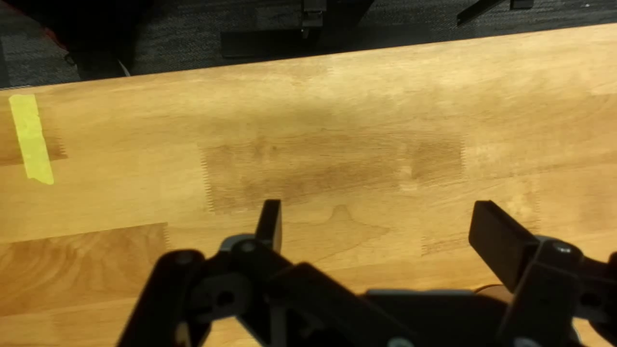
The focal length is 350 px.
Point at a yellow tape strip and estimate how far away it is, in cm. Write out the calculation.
Location: (31, 140)
Edge pixels: (21, 94), (41, 182)
Apparent size = √((41 − 21)² + (182 − 94)²) = 90 px
Physical size ≈ 8.8 cm
Distance = focal length × physical size / apparent size = 350 × 8.8 / 90 = 34.2 cm
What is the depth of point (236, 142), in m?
0.359
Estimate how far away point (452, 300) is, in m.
0.094
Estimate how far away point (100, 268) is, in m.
0.368
